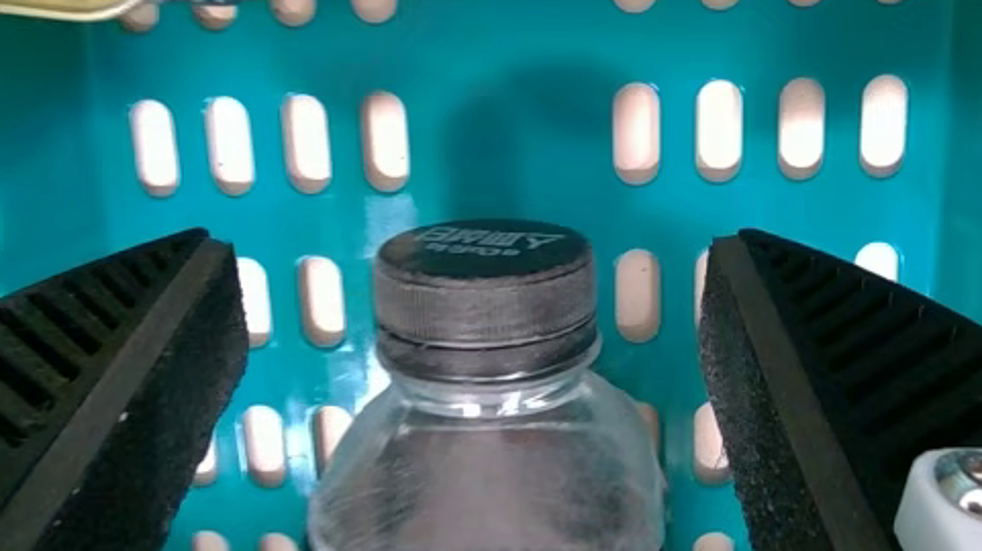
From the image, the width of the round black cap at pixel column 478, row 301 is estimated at 38 millimetres.
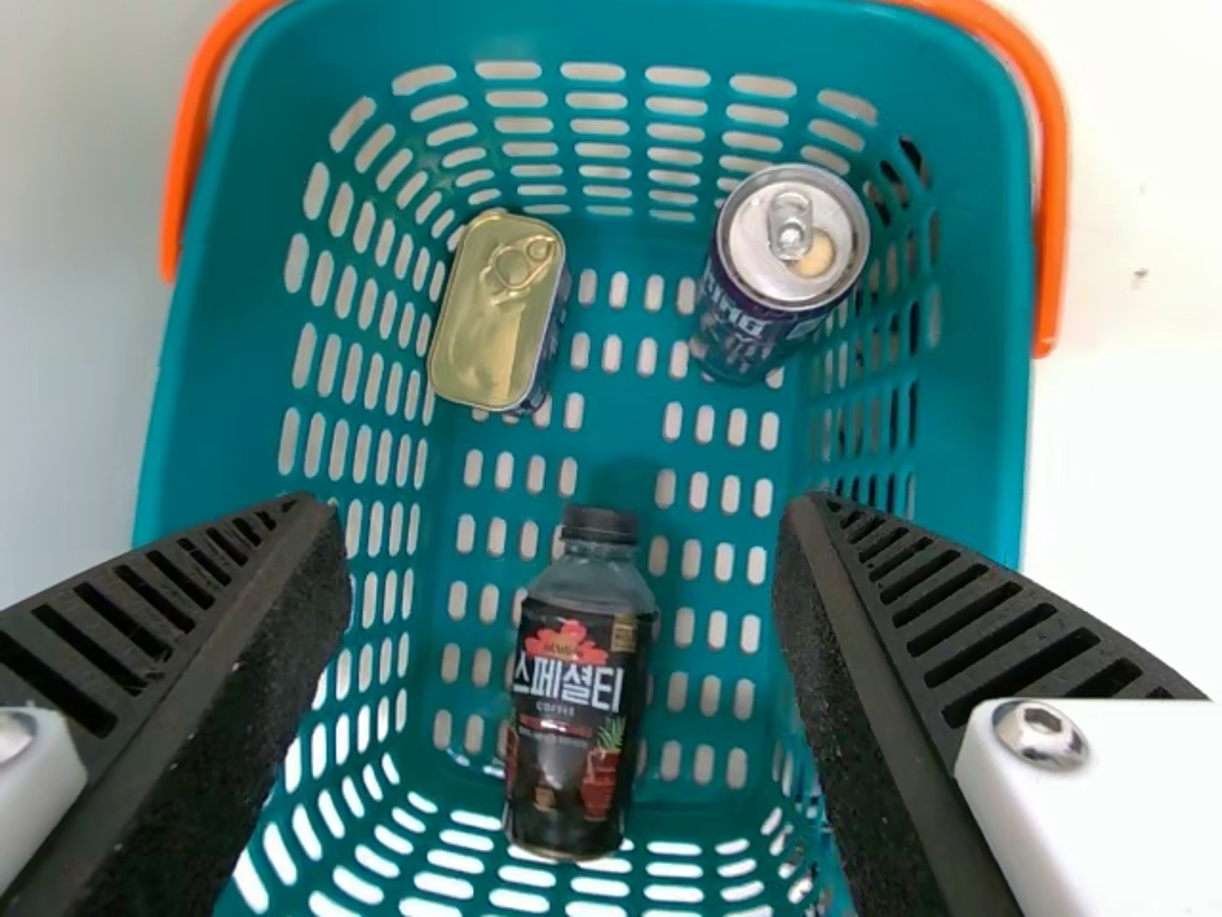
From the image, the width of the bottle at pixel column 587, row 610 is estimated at 62 millimetres.
